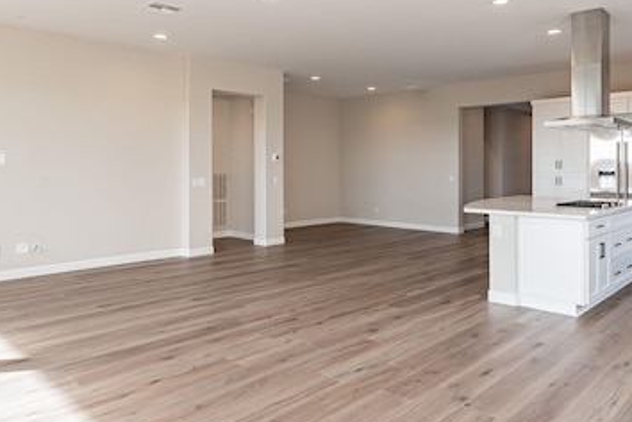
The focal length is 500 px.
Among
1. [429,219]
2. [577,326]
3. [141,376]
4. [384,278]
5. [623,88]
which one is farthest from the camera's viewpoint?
[429,219]

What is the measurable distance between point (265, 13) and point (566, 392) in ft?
14.3

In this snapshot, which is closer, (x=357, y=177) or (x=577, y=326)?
(x=577, y=326)

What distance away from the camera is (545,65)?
782cm

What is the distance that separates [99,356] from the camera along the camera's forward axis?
370 centimetres

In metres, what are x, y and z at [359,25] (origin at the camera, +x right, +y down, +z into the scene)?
(0.52, -2.16, 5.64)

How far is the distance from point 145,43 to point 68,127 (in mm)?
1470

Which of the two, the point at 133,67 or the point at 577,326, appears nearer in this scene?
the point at 577,326

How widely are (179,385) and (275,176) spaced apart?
558cm

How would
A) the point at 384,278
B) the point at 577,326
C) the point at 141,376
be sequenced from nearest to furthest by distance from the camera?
1. the point at 141,376
2. the point at 577,326
3. the point at 384,278

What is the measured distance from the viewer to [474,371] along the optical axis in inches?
131

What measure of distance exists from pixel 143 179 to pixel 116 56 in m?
1.71

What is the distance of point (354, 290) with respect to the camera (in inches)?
215

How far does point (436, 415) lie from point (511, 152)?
1006cm

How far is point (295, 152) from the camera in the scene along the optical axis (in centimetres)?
1087

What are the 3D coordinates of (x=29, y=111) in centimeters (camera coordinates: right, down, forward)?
(-343, -122, 610)

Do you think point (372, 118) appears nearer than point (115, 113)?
No

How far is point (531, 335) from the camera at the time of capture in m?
3.99

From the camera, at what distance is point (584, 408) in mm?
2794

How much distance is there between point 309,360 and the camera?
3555 millimetres

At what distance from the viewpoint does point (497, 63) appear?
7699 millimetres

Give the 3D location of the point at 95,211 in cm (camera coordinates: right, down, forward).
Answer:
(-288, -2, 675)

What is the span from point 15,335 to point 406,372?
308 cm
